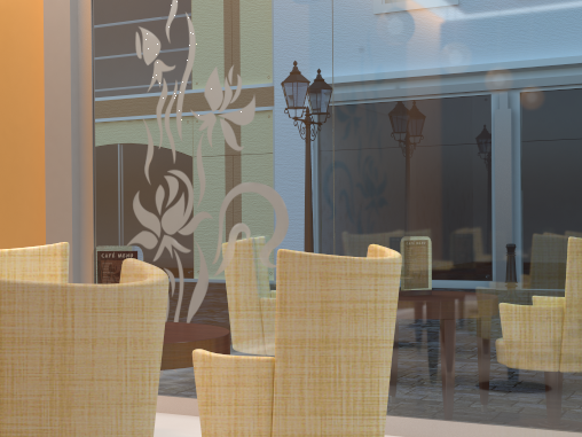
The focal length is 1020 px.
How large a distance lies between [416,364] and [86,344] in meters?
3.60

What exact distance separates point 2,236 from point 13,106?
0.77 metres

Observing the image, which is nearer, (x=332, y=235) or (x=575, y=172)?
(x=575, y=172)

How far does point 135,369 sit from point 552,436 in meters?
3.47

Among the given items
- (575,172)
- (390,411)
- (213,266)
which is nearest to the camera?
(575,172)

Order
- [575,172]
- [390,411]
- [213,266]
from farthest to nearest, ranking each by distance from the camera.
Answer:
[213,266] → [390,411] → [575,172]

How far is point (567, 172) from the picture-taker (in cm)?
497

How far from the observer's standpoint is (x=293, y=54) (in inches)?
218

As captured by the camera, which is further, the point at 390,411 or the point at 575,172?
the point at 390,411

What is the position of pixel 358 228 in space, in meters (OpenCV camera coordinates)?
(0.35, 0.05, 5.39)

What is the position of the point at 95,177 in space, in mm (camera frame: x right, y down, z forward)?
(-1177, -250, 6053)

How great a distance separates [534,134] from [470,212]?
48 centimetres

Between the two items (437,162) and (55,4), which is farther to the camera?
(55,4)

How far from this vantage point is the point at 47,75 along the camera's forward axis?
6090mm

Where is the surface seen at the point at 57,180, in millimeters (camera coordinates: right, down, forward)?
(-1412, -231, 6060)

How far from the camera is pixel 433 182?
206 inches

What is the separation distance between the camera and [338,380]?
3230 millimetres

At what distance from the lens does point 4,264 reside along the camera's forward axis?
473cm

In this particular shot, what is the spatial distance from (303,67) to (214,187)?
83 cm

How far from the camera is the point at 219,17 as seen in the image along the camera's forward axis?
5716mm

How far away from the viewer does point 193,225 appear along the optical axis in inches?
228

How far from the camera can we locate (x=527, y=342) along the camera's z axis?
504 cm

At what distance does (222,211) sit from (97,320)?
3861 millimetres
